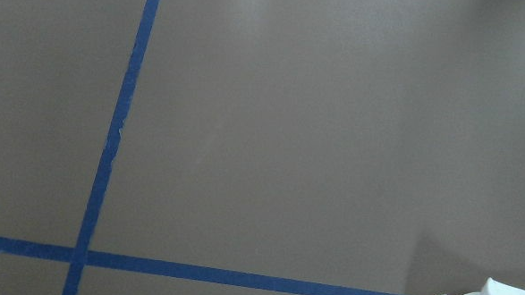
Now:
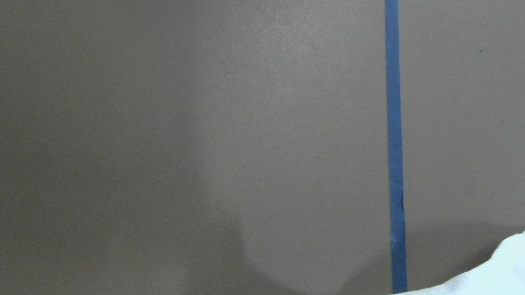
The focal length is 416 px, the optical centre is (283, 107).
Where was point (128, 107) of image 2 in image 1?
[413, 165]
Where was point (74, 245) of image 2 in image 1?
[395, 230]
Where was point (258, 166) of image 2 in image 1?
[473, 200]
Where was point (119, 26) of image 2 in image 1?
[407, 123]
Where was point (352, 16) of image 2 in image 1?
[521, 115]
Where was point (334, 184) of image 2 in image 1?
[513, 214]
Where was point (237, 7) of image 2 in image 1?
[460, 111]
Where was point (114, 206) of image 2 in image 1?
[410, 214]
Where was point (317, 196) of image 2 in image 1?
[503, 220]
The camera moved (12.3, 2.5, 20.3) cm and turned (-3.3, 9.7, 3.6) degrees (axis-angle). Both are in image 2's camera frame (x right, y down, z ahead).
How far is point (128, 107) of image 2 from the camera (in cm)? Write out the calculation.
Match in image 1: (413, 165)
Lens distortion: small
Corrected for the turn = (413, 165) rotated by (3.3, -9.7, -3.6) degrees = (341, 133)
Disparity in x = 341 − 128 = 213 px
Pixels from centre = 341 − 283 = 58 px
Depth = (focal length × move right − pixels from centre × move ahead) ÷ disparity = (416 × 12.3 − 58 × 20.3) ÷ 213 = (5116.8 − 1177.4) ÷ 213 = 3939.4 ÷ 213 = 18.5 cm
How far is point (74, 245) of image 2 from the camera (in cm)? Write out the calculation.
Match in image 1: (395, 230)
Lens distortion: small
Corrected for the turn = (395, 230) rotated by (3.3, -9.7, -3.6) degrees = (327, 196)
Disparity in x = 327 − 74 = 253 px
Pixels from centre = 327 − 283 = 44 px
Depth = (focal length × move right − pixels from centre × move ahead) ÷ disparity = (416 × 12.3 − 44 × 20.3) ÷ 253 = (5116.8 − 893.2) ÷ 253 = 4223.6 ÷ 253 = 16.7 cm
